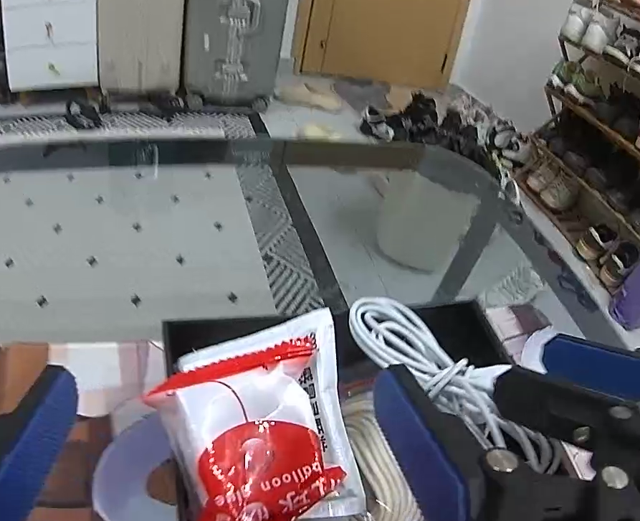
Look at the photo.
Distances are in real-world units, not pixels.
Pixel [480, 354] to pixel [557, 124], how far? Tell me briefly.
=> Straight line: 5.4 feet.
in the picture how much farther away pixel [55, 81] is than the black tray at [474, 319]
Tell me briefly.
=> About 3.3 feet.
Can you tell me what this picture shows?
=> A glass-topped table holds a black box with red-and-white packets and coiled white cables, with blue and black gripper parts in the foreground and shoes, a suitcase and a wooden door in the room behind.
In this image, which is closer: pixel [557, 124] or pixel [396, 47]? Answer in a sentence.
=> That's pixel [557, 124].
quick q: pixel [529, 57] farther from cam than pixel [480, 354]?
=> Yes
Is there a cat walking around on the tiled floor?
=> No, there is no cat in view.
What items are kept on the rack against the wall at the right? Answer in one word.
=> Shoes
